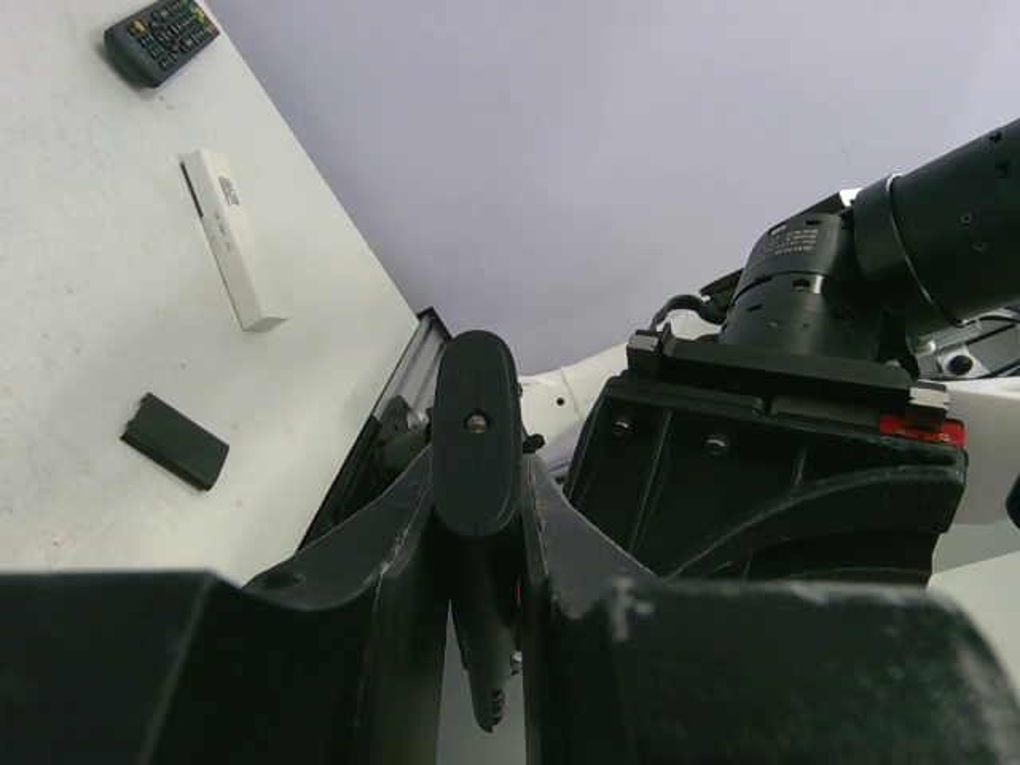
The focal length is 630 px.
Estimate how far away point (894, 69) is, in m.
0.66
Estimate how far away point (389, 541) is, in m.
0.09
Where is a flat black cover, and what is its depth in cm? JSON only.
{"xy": [177, 442], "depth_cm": 38.7}
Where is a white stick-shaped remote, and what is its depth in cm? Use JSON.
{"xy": [236, 239], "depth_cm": 49.3}
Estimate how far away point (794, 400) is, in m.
0.19
